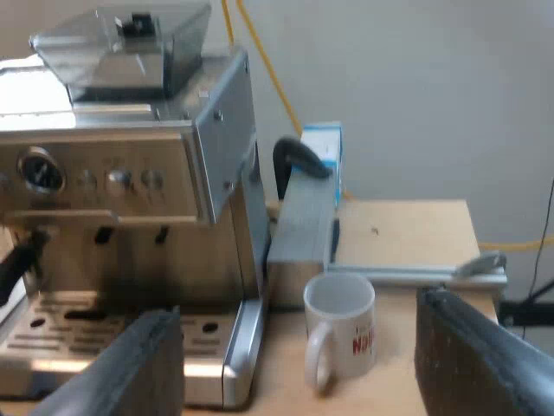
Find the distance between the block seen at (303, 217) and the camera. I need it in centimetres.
79.2 cm
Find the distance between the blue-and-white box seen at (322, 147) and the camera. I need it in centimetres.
103.3 cm
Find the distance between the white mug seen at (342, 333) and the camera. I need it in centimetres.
58.1 cm
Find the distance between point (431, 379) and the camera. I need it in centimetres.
11.0 cm
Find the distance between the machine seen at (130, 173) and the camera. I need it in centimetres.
47.9 cm
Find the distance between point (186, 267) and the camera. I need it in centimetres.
66.7 cm
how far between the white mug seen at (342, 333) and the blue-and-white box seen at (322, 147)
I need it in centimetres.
52.3 cm
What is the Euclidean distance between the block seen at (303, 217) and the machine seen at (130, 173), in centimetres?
35.7 cm
